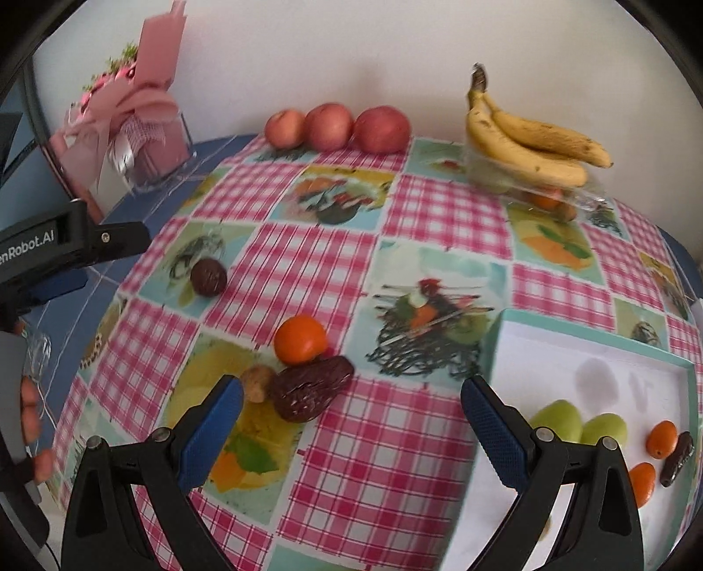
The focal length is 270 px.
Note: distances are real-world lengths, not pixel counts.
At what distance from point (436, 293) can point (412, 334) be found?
4.1 cm

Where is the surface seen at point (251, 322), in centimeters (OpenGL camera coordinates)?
(-7.9, -1.6, -20.4)

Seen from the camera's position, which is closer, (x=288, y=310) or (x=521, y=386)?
(x=521, y=386)

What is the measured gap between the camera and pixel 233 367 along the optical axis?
184mm

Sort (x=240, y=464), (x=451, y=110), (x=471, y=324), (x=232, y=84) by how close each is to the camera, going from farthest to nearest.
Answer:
1. (x=232, y=84)
2. (x=451, y=110)
3. (x=471, y=324)
4. (x=240, y=464)

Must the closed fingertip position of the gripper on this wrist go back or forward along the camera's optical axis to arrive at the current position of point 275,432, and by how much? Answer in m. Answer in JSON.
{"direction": "forward", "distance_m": 0.028}

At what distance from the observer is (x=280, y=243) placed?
0.247 meters

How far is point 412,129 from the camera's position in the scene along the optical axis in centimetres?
35.9

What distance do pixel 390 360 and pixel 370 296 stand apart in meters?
0.054

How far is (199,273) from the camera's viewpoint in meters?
0.203

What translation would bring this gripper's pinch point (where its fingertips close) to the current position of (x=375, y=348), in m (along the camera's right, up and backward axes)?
(0.016, 0.004, -0.055)

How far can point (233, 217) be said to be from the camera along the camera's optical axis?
27.8 cm

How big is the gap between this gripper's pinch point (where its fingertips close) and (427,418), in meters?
0.065

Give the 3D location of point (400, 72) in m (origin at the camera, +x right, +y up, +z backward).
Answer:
(0.074, 0.341, -0.288)

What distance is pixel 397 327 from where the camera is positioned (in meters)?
0.191

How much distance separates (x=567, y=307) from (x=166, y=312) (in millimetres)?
368

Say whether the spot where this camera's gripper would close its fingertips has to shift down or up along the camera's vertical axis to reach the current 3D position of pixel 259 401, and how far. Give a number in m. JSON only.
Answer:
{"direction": "down", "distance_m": 0.027}

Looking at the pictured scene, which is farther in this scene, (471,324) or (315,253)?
(315,253)

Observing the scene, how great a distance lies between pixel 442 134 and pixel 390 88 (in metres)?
0.111

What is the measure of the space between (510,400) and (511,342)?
1.71 inches

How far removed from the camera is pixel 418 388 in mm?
166

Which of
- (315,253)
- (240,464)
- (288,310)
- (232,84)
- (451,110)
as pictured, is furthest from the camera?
(232,84)

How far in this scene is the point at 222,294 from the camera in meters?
0.224

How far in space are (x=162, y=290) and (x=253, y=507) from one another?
0.223 meters

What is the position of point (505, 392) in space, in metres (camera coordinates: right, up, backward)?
(0.105, -0.061, -0.153)

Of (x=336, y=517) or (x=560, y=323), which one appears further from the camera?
(x=560, y=323)

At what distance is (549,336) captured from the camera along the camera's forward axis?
6.31 inches
